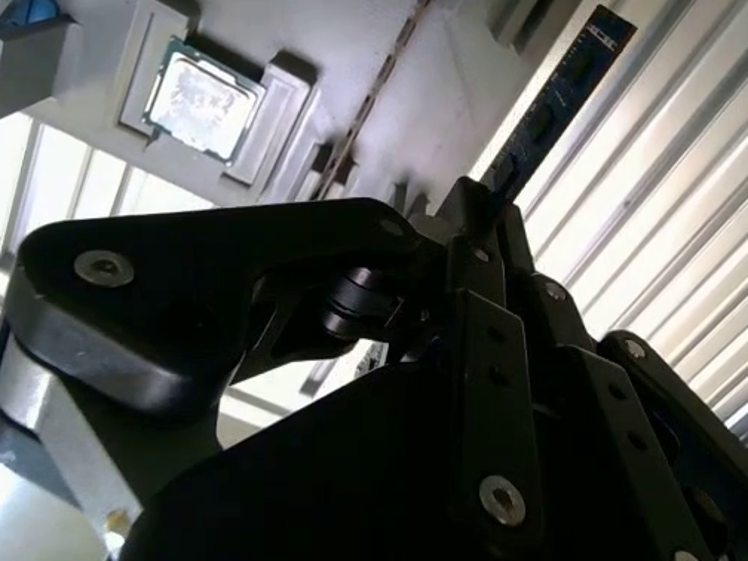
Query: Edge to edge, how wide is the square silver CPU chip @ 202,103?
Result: 3.6 centimeters
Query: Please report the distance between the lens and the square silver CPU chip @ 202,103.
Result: 22.0 centimeters
